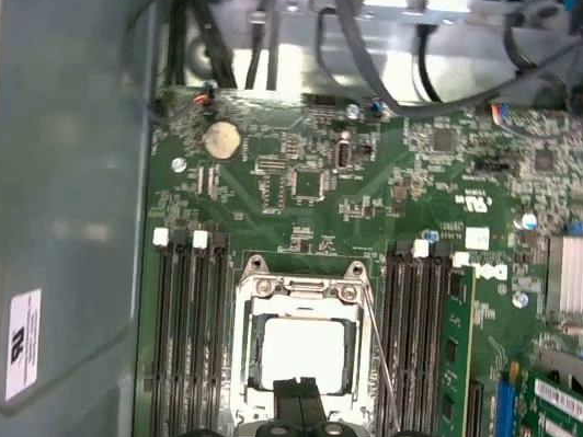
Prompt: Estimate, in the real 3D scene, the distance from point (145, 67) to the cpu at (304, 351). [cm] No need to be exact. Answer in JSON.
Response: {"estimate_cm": 17}

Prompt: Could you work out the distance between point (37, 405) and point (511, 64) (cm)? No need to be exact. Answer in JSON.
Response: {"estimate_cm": 29}

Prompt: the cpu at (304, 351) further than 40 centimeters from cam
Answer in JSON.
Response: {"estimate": false}

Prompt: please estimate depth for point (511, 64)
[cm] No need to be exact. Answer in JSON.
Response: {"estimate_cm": 26}

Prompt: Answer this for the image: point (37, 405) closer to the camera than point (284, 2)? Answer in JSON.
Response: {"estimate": true}

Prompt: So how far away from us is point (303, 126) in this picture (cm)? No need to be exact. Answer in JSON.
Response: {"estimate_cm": 24}

